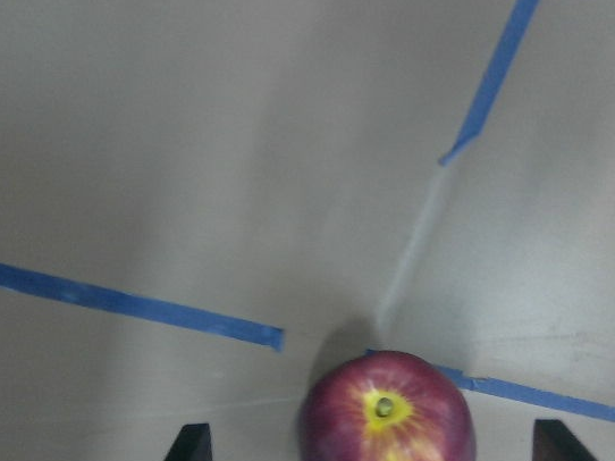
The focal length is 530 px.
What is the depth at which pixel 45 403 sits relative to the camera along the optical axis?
225mm

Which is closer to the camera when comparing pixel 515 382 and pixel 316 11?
pixel 316 11

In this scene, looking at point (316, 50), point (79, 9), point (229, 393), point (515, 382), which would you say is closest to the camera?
point (79, 9)

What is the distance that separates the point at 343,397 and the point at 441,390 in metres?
0.039

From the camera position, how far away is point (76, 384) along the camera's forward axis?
0.738 feet

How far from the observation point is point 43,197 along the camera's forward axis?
0.655 feet

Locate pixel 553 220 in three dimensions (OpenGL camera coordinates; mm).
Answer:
(121, 5, -255)

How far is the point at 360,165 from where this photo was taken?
0.733ft

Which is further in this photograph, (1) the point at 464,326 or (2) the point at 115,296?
(1) the point at 464,326

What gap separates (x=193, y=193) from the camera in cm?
21.1

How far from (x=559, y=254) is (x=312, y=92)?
0.500ft

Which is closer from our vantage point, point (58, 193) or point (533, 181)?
point (58, 193)

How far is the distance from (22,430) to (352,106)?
19.5 cm

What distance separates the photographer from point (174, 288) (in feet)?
0.727

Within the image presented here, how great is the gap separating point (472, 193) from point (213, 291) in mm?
125

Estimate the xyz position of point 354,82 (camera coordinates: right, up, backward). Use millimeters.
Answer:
(19, 59, -212)

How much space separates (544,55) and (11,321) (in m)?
0.247

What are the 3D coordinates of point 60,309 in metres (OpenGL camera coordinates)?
(-0.099, -0.032, -0.214)

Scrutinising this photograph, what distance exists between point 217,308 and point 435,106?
0.127 metres

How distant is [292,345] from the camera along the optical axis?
0.798 feet

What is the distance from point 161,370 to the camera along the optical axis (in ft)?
0.761

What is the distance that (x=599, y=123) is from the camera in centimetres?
24.4

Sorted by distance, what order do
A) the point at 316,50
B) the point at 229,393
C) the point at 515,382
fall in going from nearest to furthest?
the point at 316,50 → the point at 229,393 → the point at 515,382
